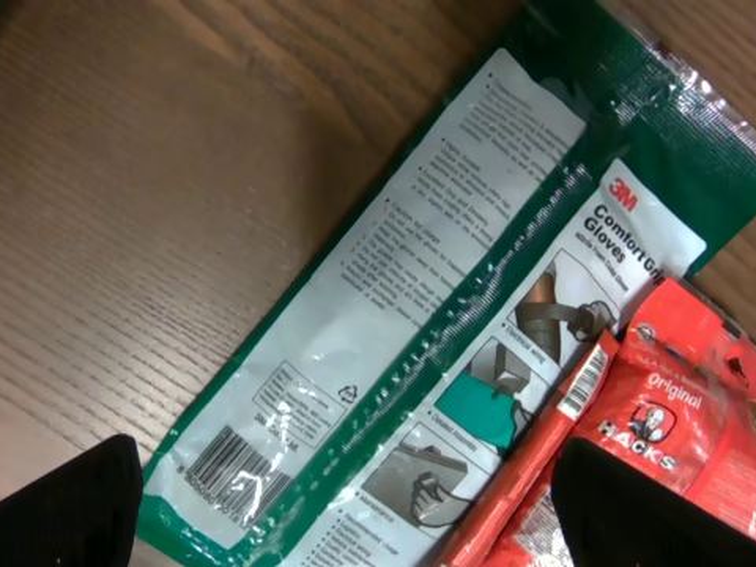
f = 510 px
### In the direction the gripper is pointing, how far off is the packet at x=583, y=175?
The gripper's remaining advance to be level with the packet at x=583, y=175 is 143 millimeters.

### Teleop check: in the wrist view, should I jog up or down to line up with the packet at x=583, y=175, and how far?
The up/down move of the end effector in its own frame that lines it up with the packet at x=583, y=175 is 19 millimeters up.

### How far must the arm move sideways so the gripper is aligned with the packet at x=583, y=175?
The side offset from the fingertips to the packet at x=583, y=175 works out to 101 millimeters right.

